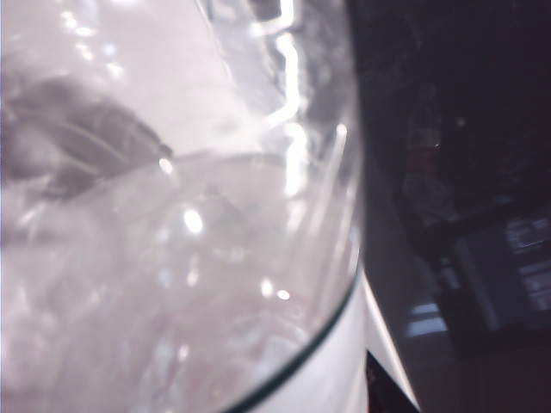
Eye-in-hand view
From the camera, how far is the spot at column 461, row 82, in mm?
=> The depth is 424 millimetres.
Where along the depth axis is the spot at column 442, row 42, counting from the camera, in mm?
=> Roughly 423 millimetres.
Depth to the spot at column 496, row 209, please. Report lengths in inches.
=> Depth: 17.4 inches.
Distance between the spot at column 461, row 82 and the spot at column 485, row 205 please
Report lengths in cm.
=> Roughly 13.9 centimetres.
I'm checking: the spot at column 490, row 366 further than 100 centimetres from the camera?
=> no
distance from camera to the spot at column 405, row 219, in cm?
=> Roughly 47.3 centimetres from the viewpoint.
